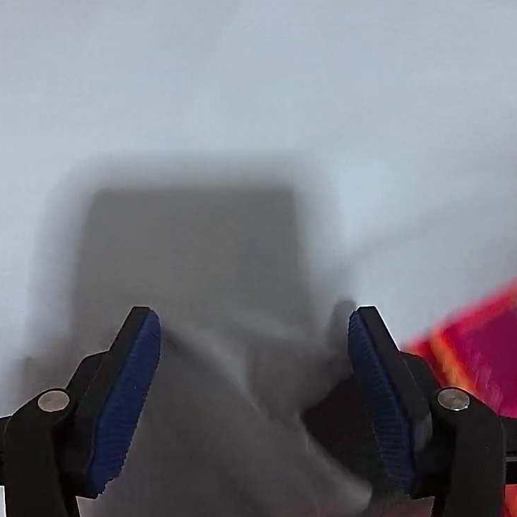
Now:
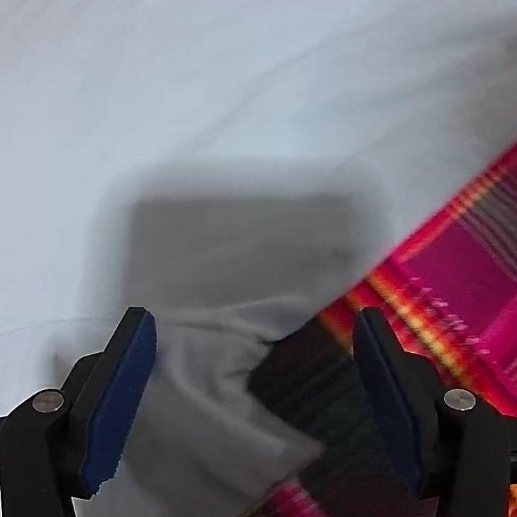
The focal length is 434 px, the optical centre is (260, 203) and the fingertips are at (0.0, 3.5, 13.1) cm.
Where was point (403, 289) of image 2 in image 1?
[456, 352]
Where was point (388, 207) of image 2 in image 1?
[448, 278]
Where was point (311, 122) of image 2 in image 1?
[379, 175]
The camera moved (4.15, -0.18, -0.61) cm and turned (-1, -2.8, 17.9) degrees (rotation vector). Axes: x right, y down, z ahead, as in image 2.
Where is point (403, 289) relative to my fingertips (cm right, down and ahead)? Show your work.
Match in image 1: (456, 352)
Lens distortion: too large to triangulate
Depth by eye: about 13.9 cm
Right of the camera: about 4.8 cm
Down from the camera: about 2.9 cm
Offset = (right, down, depth) - fingertips = (4.8, 2.9, 13.9) - (0.0, 3.5, 13.1) = (4.8, -0.6, 0.8) cm
Between the fingers? maybe
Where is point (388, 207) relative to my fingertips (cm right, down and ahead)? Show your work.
Match in image 1: (448, 278)
Lens distortion: too large to triangulate
Depth by eye: about 15.6 cm
Right of the camera = (x - centre x) * depth / focal length = (388 - 260) * 15.6 / 434 = 4.6 cm
Down from the camera = (y - centre y) * depth / focal length = (207 - 203) * 15.6 / 434 = 0.1 cm
Offset = (right, down, depth) - fingertips = (4.6, 0.1, 15.6) - (0.0, 3.5, 13.1) = (4.6, -3.4, 2.5) cm
Between the fingers? no
